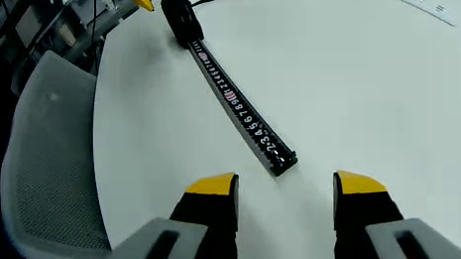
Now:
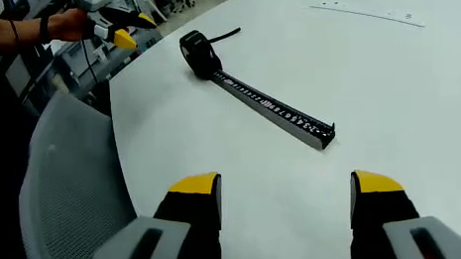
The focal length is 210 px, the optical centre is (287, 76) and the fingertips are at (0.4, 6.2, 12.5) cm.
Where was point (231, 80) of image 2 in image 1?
[206, 55]
